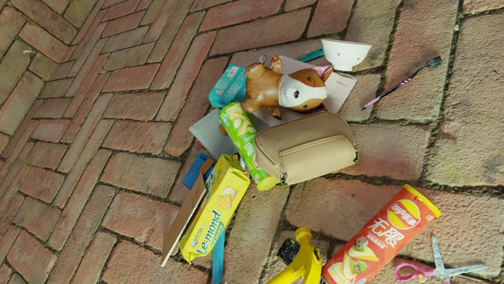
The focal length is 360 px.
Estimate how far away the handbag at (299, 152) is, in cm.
75.1
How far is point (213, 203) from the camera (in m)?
0.80
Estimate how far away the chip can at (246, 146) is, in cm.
84.6
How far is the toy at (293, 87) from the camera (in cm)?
81.0
